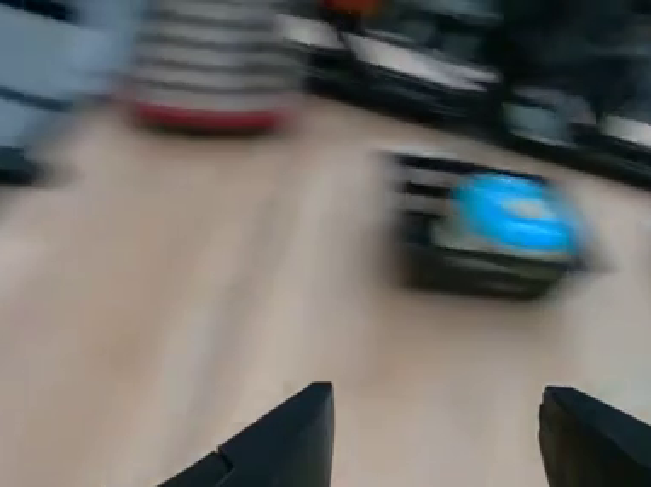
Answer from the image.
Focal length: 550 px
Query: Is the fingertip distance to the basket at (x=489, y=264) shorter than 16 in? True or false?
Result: true
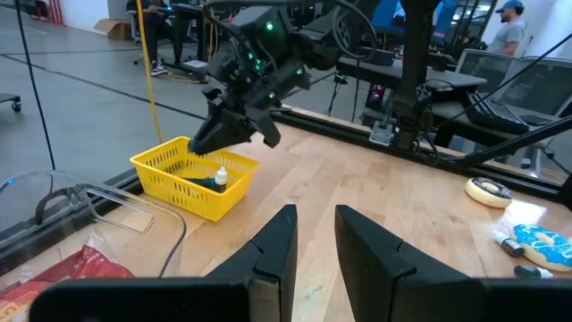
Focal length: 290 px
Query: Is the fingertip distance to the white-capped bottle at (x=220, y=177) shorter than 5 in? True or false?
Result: false
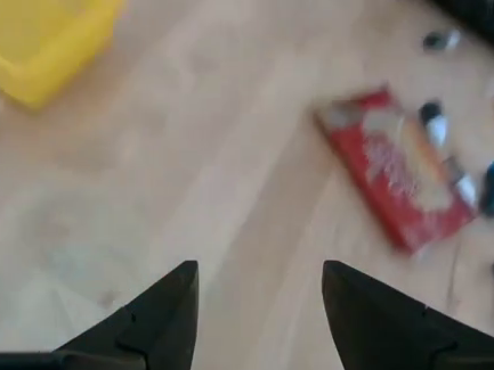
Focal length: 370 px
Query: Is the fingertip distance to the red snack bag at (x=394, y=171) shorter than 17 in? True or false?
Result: true
